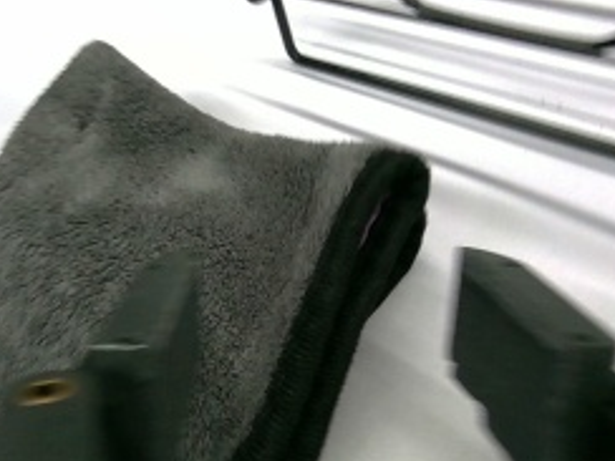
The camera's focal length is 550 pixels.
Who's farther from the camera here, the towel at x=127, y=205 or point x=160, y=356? the towel at x=127, y=205
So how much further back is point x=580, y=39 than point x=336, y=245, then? 8.3 cm
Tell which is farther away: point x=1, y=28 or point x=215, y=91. point x=1, y=28
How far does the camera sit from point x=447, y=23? 23.1 cm
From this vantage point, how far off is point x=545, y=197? 16.7 cm
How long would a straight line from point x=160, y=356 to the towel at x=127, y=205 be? 10.9 cm
